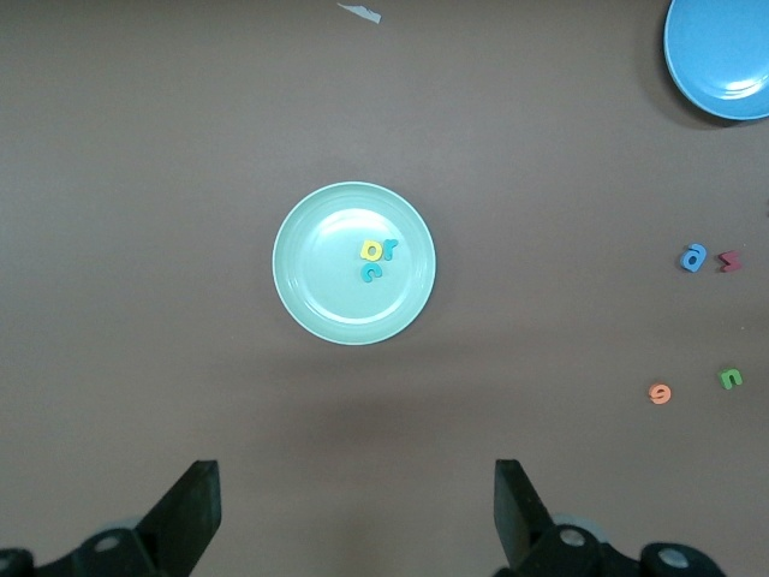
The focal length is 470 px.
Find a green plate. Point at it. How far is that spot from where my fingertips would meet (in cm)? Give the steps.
Where the fingertips would meet: at (359, 469), depth: about 16.4 cm
Green plate: at (353, 253), depth: about 58.4 cm
Forward = object depth - fingertip depth = 58.4 - 16.4 = 42.0 cm
Right of the fingertips: about -3.3 cm
Down from the fingertips: about -11.3 cm
Distance = sqrt(forward^2 + right^2 + down^2) = sqrt(42.0^2 + (-3.3)^2 + (-11.3)^2) = 43.6 cm
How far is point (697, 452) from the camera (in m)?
0.622
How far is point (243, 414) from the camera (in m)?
0.612
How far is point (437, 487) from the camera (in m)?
0.625
